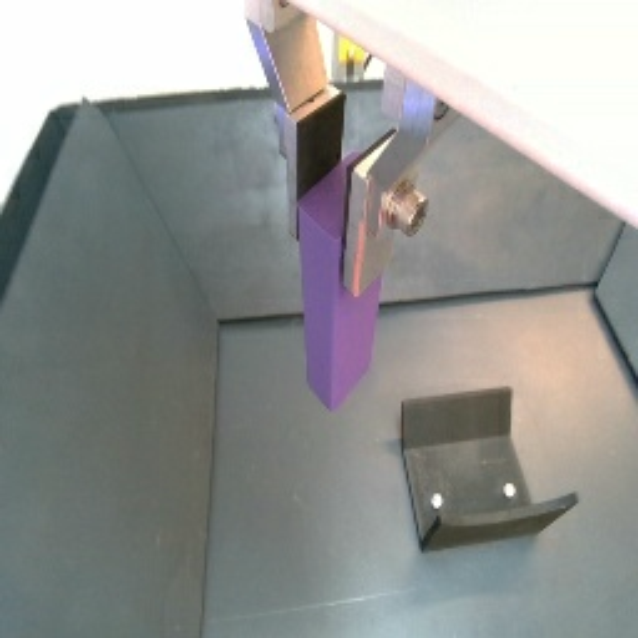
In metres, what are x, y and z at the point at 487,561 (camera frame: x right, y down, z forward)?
(0.169, 0.173, 0.372)

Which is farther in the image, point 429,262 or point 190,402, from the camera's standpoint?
point 429,262

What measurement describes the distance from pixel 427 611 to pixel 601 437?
25.0 cm

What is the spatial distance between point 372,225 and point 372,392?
1.142ft

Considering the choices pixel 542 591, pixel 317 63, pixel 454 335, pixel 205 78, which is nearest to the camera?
pixel 317 63

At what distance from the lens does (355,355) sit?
205 mm

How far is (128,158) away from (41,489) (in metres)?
0.299

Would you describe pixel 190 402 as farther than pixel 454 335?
No

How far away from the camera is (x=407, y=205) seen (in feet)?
0.381

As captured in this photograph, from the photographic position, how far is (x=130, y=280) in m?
0.408

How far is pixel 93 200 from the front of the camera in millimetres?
406

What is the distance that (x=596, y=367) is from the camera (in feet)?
1.535

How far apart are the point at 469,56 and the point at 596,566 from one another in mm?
442

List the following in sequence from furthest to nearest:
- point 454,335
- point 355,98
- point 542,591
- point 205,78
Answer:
point 205,78
point 454,335
point 355,98
point 542,591

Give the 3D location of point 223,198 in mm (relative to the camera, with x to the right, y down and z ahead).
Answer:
(-108, -113, 476)

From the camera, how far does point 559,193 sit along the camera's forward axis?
498 mm

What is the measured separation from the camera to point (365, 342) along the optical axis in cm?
20.5

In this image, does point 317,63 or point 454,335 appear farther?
point 454,335

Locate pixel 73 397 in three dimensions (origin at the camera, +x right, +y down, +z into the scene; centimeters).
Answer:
(-19.9, 4.8, 32.4)

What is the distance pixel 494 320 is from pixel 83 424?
1.532 ft

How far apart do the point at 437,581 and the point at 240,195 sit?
38.0 centimetres

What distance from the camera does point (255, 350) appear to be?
0.484 metres

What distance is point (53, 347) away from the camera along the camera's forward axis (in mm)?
326
